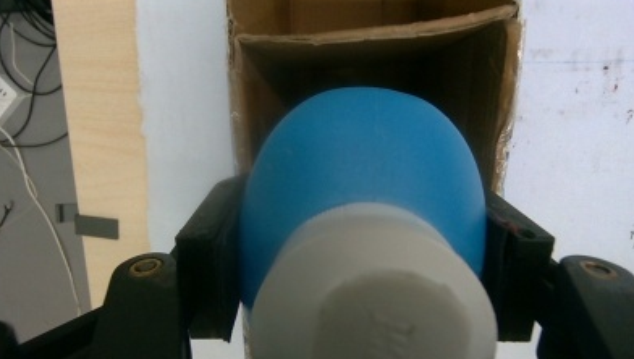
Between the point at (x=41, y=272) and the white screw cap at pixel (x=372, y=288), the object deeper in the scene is the point at (x=41, y=272).
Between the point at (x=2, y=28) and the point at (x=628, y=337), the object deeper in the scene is the point at (x=2, y=28).
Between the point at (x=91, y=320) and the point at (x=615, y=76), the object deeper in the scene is the point at (x=615, y=76).
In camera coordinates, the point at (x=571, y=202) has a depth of 27.9 cm.
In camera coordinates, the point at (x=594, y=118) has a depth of 26.8 cm.
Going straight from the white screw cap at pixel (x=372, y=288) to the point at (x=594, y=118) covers 30.3 cm.
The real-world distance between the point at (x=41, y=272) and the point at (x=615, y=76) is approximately 146.5 cm.
